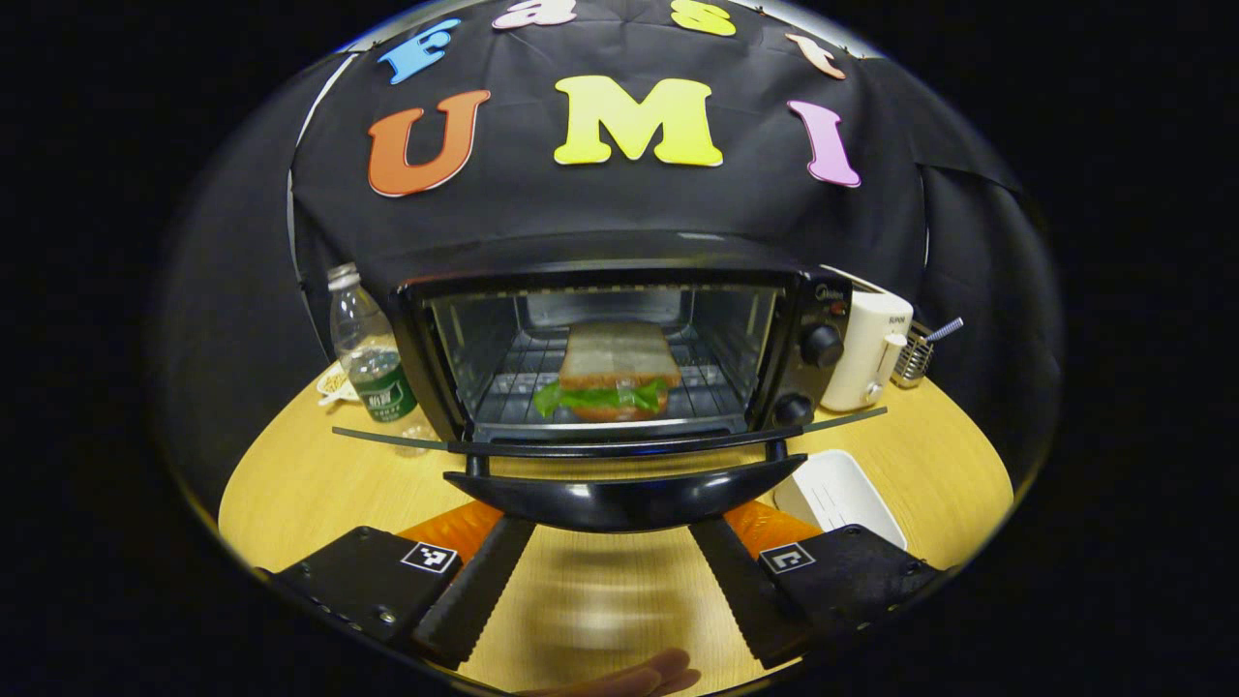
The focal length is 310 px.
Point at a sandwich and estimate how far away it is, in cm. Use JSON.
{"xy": [617, 371], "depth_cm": 24.3}
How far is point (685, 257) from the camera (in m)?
0.173
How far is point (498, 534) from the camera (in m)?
0.088
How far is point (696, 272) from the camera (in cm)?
16.7
